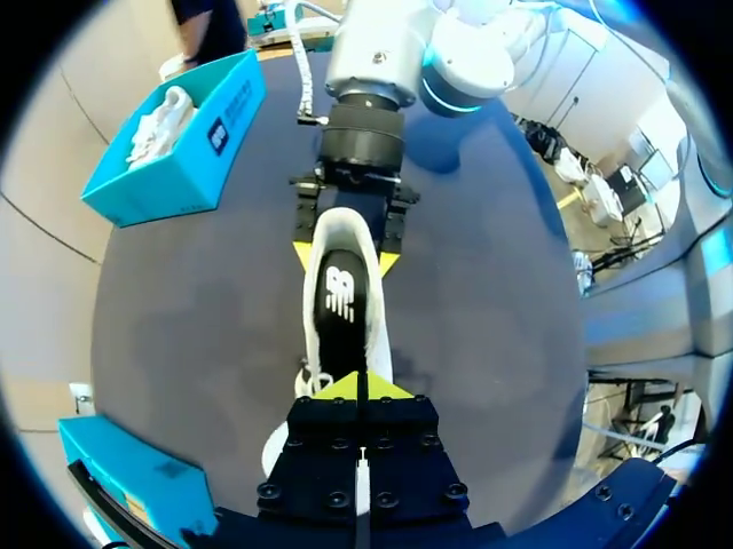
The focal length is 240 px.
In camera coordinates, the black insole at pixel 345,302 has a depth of 10.0 in.
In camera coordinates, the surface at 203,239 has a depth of 12.3 in.
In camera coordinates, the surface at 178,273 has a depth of 11.6 in.
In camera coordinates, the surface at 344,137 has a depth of 7.2 in.
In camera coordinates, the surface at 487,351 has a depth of 11.2 in.
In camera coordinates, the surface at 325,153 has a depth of 7.5 in.
